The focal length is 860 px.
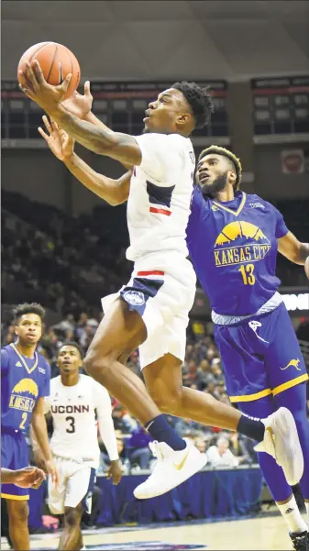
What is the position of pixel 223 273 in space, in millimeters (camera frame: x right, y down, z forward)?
(432, -12, 5395)

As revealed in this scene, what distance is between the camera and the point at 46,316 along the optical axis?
20.9 meters

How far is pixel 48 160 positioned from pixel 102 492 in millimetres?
14065

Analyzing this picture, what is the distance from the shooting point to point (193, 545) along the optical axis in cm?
947

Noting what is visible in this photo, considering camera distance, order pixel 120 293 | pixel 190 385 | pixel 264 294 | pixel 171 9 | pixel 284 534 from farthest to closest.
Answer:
1. pixel 171 9
2. pixel 190 385
3. pixel 284 534
4. pixel 264 294
5. pixel 120 293

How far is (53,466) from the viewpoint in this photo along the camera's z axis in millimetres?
7508

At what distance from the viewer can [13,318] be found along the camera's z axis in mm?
18594

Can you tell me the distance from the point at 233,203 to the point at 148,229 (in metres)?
1.37

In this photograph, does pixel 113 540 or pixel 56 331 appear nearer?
pixel 113 540

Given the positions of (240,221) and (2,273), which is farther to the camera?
(2,273)

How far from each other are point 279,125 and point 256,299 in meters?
19.4

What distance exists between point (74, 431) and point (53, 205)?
15.2 metres

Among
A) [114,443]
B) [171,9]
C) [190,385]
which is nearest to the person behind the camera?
[114,443]

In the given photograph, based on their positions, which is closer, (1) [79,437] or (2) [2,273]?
(1) [79,437]

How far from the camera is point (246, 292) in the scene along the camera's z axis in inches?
212

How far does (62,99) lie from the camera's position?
14.3 ft

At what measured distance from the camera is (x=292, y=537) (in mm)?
5336

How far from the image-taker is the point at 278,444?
4.79 m

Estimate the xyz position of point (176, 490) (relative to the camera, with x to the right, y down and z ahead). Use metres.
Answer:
(0.30, 2.91, 11.62)

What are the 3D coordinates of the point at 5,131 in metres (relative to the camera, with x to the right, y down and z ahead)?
(-4.00, -3.87, 23.09)

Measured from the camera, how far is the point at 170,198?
14.6 ft

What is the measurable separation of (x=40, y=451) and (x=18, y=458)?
204 mm

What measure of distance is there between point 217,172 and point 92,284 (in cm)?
1640
